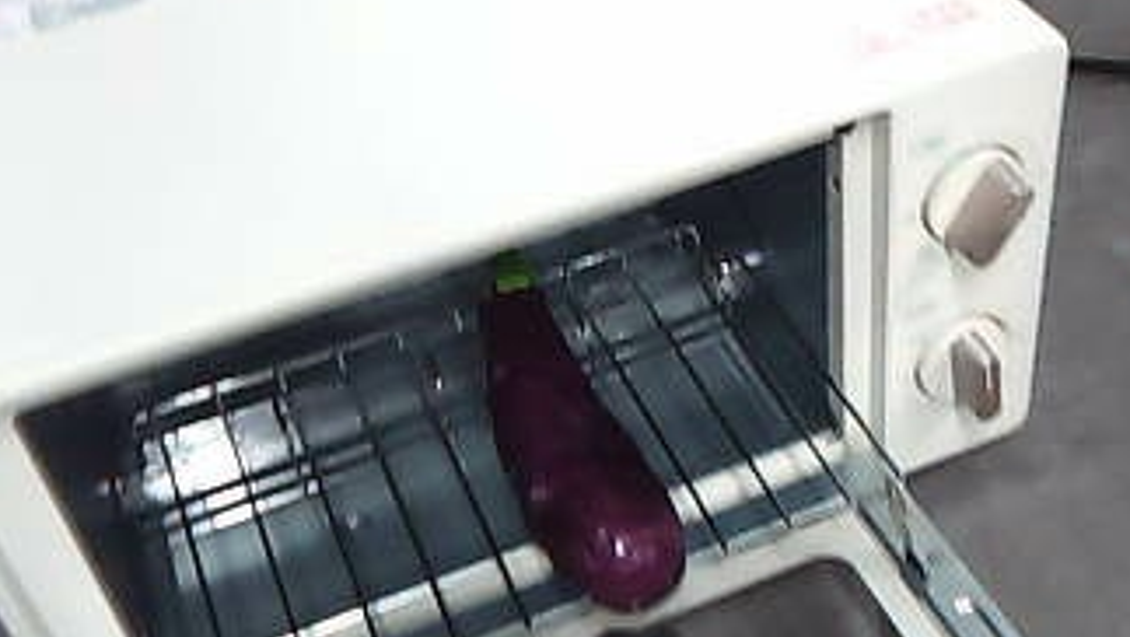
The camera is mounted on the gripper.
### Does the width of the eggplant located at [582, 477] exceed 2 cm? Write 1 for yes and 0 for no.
1

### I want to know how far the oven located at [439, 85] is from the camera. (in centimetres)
50.3 cm.

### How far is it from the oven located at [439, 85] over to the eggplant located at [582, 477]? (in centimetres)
13.2 cm.

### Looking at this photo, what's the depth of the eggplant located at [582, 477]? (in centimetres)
49.6 cm.

